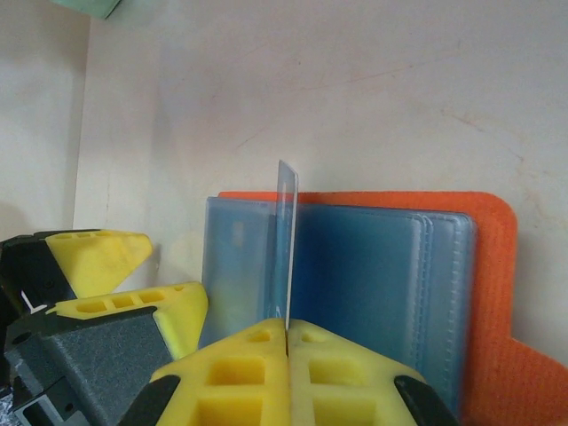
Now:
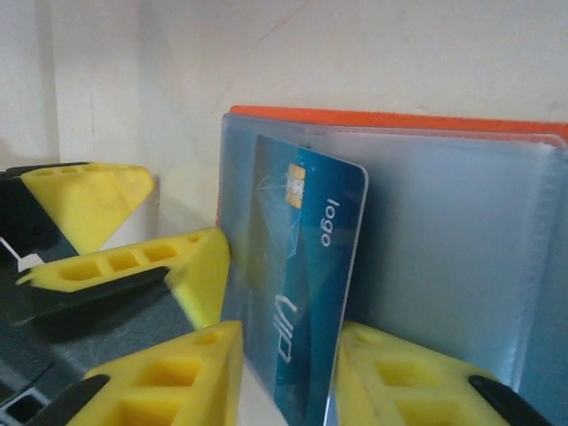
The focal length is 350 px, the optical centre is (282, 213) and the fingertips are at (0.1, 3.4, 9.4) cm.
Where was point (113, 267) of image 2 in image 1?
[115, 305]
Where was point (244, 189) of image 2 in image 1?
[222, 255]
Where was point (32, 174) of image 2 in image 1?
[54, 237]
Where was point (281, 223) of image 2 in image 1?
[249, 281]
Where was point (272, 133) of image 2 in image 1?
[245, 211]
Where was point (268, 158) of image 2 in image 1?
[240, 230]
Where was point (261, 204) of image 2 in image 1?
[234, 266]
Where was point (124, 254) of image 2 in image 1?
[124, 297]
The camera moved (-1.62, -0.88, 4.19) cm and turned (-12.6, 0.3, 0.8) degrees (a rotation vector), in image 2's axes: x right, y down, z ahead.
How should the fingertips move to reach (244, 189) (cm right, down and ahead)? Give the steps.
Same point in image 1: (222, 255)
Lens distortion: small
With the camera's turn undone = (222, 255) rotated by (12.6, -0.3, -0.8) degrees = (220, 179)
Shift in x = 220 - 244 = -24 px
Pixels from centre = 220 - 282 = -62 px
Depth = (focal length * move right - pixels from centre * move ahead) / shift = (350 * (-1.62) - (-62) * 4.19) / (-24) = (-567 - (-259.78)) / (-24) = -307.22 / (-24) = 12.8 cm
Right of the camera = (x - centre x) * depth / focal length = (244 - 282) * 12.8 / 350 = -1.4 cm
Down from the camera = (y - centre y) * depth / focal length = (189 - 213) * 12.8 / 350 = -0.9 cm
From the fingertips = (right, down, depth) - fingertips = (-1.4, -0.9, 12.8) - (0.1, 3.4, 9.4) = (-1.5, -4.3, 3.4) cm
Between the fingers? no
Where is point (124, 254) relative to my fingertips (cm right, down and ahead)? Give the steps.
Same point in image 1: (124, 297)
Lens distortion: small
With the camera's turn undone = (124, 297) rotated by (12.6, -0.3, -0.8) degrees = (127, 221)
Shift in y = 221 - 254 = -33 px
Pixels from centre = 221 - 213 = 8 px
Depth = (focal length * move down - pixels from centre * move ahead) / shift = (350 * (-0.88) - 8 * 4.19) / (-33) = (-308 - 33.52) / (-33) = -341.52 / (-33) = 10.3 cm
Right of the camera = (x - centre x) * depth / focal length = (124 - 282) * 10.3 / 350 = -4.6 cm
Down from the camera = (y - centre y) * depth / focal length = (254 - 213) * 10.3 / 350 = 1.2 cm
From the fingertips = (right, down, depth) - fingertips = (-4.6, 1.2, 10.3) - (0.1, 3.4, 9.4) = (-4.7, -2.2, 0.9) cm
Between the fingers? no
